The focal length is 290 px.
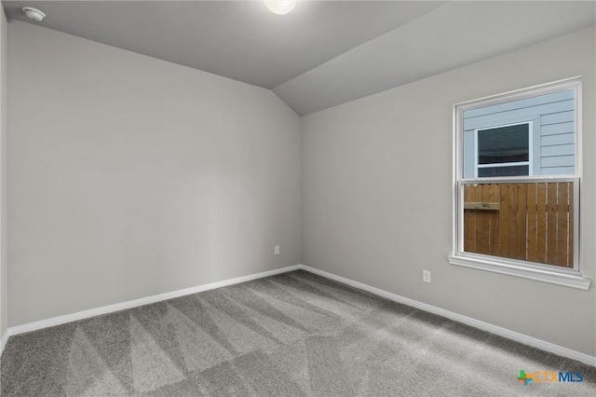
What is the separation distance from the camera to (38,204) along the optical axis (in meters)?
2.55

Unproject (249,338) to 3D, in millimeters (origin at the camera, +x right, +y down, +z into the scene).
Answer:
(-406, 1164, 2404)

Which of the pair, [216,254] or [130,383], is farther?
[216,254]

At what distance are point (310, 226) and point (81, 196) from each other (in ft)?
9.18

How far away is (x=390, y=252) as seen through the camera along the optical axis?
329 cm

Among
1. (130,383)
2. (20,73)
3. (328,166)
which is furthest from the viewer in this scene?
(328,166)

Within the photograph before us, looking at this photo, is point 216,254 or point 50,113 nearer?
point 50,113

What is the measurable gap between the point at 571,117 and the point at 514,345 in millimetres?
1801

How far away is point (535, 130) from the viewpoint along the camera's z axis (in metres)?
2.35

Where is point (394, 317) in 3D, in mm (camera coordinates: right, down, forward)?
(932, 1149, 2801)

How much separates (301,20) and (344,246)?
2.62m

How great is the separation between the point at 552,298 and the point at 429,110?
6.20 feet

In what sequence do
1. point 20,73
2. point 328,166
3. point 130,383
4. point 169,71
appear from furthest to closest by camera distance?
point 328,166, point 169,71, point 20,73, point 130,383

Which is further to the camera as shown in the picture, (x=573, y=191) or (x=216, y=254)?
(x=216, y=254)

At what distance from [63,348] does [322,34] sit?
3380 millimetres

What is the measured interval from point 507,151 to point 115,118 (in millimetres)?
3708

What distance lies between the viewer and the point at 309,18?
2398 millimetres

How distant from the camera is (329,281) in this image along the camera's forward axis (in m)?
3.88

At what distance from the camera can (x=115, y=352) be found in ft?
7.20

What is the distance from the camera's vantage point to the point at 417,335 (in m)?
2.44

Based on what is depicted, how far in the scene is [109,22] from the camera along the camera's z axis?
248 centimetres

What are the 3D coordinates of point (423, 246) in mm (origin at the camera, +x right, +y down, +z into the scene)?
(1297, 497, 2998)

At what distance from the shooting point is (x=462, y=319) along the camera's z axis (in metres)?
2.67
